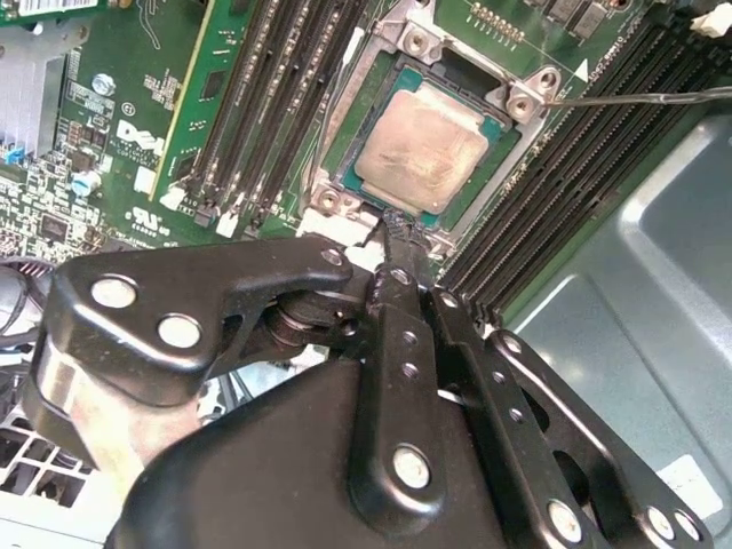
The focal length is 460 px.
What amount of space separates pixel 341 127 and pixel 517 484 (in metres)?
0.146

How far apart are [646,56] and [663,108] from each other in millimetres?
22

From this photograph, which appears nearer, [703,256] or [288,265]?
[288,265]

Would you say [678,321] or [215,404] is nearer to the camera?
[678,321]

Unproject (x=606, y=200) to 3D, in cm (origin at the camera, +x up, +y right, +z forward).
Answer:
(3.1, 10.6, 19.6)

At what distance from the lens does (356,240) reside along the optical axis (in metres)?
0.197

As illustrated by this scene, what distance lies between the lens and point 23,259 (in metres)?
0.220

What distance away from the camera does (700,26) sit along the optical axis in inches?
5.77

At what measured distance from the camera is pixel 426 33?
0.156 meters

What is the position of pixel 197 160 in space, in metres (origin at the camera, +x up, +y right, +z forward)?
(0.045, -0.067, 0.181)

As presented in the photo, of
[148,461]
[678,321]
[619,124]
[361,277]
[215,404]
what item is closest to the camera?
[148,461]

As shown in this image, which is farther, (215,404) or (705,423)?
(215,404)

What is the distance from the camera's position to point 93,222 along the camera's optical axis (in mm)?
209

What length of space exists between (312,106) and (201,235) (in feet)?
0.266

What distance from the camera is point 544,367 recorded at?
4.51 inches

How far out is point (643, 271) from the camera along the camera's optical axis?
0.175 metres

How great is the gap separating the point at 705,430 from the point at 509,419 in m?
0.092

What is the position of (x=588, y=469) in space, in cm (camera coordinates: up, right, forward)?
(-4.1, 4.7, 9.4)

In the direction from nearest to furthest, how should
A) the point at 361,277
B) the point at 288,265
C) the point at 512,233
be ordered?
the point at 288,265
the point at 361,277
the point at 512,233

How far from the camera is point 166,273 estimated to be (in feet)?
0.253

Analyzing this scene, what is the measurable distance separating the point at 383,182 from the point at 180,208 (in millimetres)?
93

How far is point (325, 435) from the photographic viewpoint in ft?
0.222

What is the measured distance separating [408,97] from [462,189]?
47mm
